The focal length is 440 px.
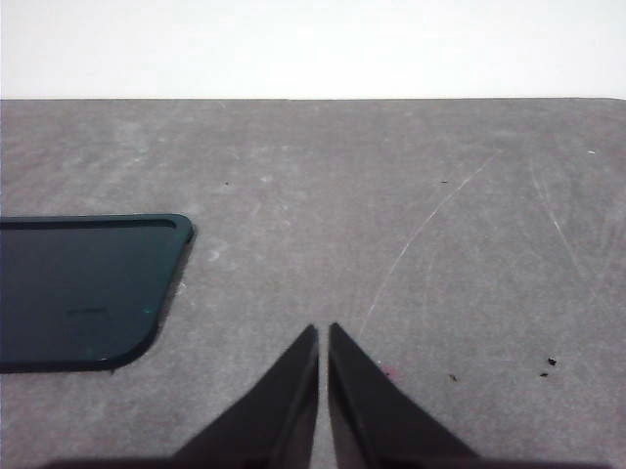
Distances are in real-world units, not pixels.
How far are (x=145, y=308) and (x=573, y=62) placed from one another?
667 millimetres

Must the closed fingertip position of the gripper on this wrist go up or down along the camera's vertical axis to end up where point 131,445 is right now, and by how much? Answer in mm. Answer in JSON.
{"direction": "down", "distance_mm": 74}

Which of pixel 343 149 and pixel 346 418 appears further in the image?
pixel 343 149

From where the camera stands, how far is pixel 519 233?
376mm

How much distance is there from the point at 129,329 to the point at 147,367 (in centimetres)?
3.2

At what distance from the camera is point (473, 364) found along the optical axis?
0.258 m

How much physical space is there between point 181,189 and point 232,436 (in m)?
0.395

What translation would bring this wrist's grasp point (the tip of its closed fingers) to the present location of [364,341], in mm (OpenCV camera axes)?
(26, 37, 149)

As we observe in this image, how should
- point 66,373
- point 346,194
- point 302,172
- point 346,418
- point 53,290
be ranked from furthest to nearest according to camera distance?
1. point 302,172
2. point 346,194
3. point 53,290
4. point 66,373
5. point 346,418

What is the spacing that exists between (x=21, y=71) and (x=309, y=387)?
2.502 feet

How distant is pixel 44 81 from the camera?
0.662 meters

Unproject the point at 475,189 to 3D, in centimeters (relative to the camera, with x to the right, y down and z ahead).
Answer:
(15.4, -4.4, 44.1)

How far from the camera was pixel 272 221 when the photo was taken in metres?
0.389

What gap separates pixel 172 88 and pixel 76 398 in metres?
0.536

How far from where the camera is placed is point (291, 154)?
511 mm

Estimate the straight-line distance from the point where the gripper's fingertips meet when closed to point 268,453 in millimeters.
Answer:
57

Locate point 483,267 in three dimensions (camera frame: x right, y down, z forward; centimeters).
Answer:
(12.4, 2.6, 33.6)

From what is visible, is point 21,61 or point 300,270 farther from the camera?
point 21,61

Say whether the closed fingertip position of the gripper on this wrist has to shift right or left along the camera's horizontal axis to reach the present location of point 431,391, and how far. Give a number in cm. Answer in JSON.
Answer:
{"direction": "right", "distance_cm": 6.0}

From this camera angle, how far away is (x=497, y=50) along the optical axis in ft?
2.080

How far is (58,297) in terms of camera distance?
11.81 inches

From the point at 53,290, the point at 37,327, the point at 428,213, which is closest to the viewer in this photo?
the point at 37,327

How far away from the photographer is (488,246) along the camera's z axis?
1.176ft

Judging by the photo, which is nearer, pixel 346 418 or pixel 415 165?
pixel 346 418

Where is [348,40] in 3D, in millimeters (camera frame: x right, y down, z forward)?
(39, -274, 628)

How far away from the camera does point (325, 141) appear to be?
21.52 inches

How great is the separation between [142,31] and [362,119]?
333 millimetres
